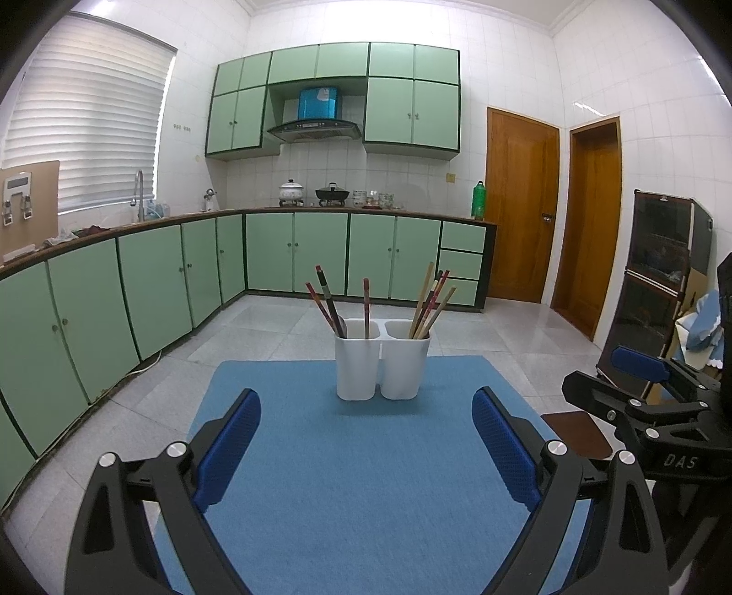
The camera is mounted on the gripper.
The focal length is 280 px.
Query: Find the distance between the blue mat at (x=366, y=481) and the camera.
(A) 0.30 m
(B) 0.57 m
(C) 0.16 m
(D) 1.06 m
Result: A
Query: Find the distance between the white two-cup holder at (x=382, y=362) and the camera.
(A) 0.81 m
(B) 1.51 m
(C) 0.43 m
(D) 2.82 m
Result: C
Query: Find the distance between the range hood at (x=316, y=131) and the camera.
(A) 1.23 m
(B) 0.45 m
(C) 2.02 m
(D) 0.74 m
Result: C
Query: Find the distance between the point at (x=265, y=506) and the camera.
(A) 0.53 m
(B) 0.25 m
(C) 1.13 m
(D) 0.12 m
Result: B
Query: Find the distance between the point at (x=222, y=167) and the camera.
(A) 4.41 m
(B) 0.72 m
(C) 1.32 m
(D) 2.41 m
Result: D
